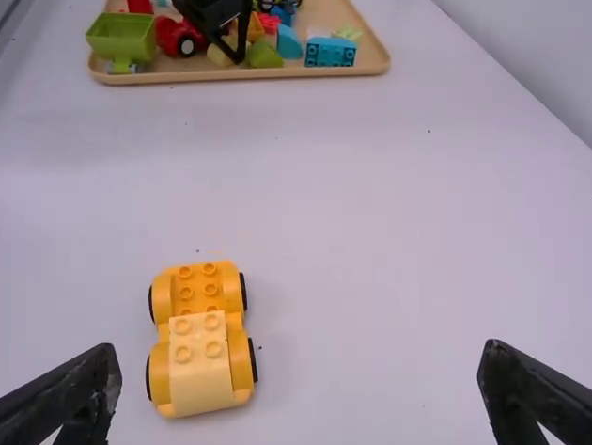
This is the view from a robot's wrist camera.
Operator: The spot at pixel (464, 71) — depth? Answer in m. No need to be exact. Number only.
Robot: 0.51
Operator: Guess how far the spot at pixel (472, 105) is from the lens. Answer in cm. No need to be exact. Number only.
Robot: 45
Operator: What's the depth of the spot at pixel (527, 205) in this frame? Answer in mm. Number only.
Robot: 348
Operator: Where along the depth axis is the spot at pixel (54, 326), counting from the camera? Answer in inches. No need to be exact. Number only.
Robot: 10
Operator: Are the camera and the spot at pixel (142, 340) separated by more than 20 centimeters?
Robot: yes
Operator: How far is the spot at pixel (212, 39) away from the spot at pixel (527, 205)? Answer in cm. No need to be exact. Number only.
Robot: 37
